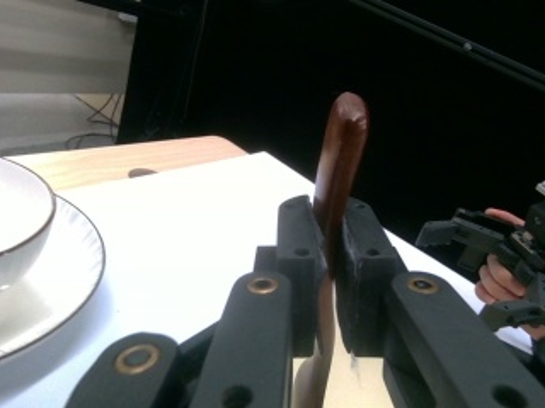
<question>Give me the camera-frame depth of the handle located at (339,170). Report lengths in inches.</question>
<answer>3 inches</answer>
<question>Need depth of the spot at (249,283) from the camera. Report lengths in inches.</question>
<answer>3 inches</answer>
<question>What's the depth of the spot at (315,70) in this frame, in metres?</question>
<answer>1.28 metres</answer>
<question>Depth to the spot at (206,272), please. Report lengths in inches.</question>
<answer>14 inches</answer>
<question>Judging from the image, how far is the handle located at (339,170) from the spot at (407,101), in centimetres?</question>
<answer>119 centimetres</answer>
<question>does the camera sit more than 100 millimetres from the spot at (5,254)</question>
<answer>Yes</answer>
